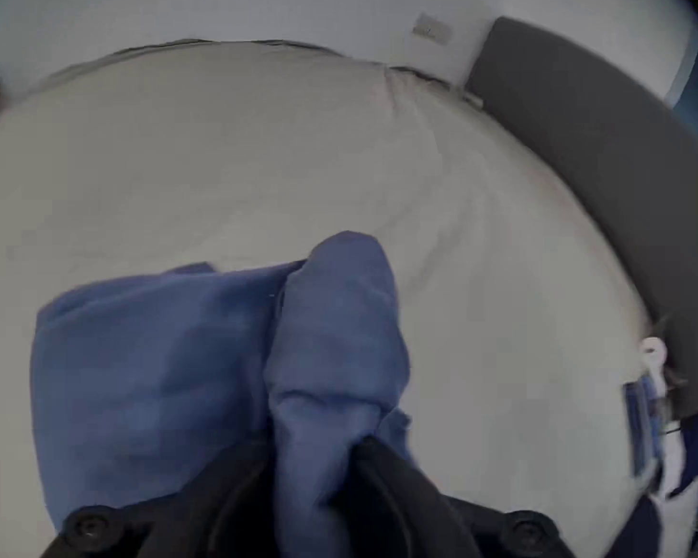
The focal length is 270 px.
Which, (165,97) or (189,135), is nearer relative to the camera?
(189,135)

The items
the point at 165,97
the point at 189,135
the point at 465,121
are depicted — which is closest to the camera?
the point at 189,135

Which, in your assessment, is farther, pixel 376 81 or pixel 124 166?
pixel 376 81

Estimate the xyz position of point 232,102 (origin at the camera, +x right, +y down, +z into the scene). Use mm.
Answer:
(-152, -255, 309)

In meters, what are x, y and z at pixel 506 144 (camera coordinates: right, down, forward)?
(0.340, -0.290, 0.481)

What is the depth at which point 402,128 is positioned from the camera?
0.353 metres

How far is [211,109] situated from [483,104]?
0.778m

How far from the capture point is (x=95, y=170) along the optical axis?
191 mm

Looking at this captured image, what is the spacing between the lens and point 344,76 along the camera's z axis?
1.550ft

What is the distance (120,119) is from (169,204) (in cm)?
26.8

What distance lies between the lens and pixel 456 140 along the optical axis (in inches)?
15.18

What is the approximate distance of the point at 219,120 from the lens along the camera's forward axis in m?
0.272

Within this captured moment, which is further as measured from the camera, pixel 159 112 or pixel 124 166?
pixel 159 112

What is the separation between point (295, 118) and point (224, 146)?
4.23 inches

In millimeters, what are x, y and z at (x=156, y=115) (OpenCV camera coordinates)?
(-251, -237, 269)

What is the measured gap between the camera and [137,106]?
0.287 m

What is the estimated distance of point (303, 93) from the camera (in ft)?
1.190

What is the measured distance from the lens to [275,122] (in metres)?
0.286

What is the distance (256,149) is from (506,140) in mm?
541

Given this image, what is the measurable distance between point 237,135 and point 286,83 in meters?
0.222

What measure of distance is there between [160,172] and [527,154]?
67.2 cm

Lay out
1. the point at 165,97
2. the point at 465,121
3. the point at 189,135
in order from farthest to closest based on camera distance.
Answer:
1. the point at 465,121
2. the point at 165,97
3. the point at 189,135

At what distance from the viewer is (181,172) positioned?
0.678ft
